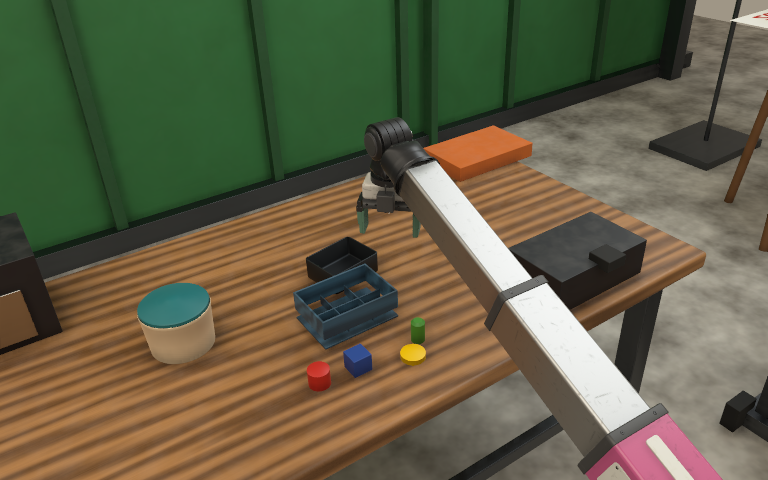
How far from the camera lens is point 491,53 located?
13.919 ft

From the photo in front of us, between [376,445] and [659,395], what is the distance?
4.894 feet

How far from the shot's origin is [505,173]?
2.203m

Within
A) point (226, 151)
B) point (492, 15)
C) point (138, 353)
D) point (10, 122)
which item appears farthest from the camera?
point (492, 15)

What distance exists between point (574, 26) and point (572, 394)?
416.8 centimetres

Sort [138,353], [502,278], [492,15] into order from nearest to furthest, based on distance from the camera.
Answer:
[502,278] < [138,353] < [492,15]

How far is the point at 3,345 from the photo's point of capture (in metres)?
1.507

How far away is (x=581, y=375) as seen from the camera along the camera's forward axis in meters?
0.906

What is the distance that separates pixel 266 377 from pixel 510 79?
11.179 ft

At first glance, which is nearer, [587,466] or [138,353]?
[587,466]

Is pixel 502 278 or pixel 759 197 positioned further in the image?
pixel 759 197

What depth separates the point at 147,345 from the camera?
1.530m

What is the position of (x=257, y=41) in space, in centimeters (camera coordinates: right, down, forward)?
(-62.0, -97.3, 327.2)

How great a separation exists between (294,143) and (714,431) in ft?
8.101

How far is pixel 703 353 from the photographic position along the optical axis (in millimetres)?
2570

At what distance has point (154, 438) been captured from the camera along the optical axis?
1.295m

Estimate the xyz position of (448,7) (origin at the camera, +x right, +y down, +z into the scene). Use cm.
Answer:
(37.7, -135.8, 389.9)

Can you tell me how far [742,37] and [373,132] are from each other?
611.1 centimetres

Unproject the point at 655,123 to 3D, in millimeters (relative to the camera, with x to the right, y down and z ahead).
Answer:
(1820, -781, 4472)

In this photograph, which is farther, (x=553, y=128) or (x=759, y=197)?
(x=553, y=128)

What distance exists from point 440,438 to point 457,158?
94.5 centimetres

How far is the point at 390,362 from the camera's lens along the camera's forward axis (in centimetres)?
145.3

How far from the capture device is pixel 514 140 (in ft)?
7.555
